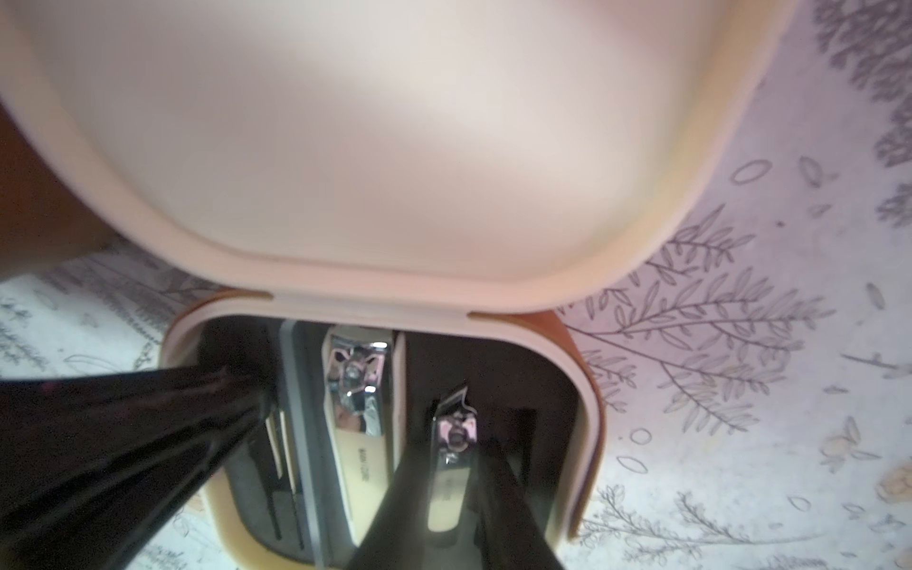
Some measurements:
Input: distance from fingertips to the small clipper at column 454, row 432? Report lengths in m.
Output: ~0.016 m
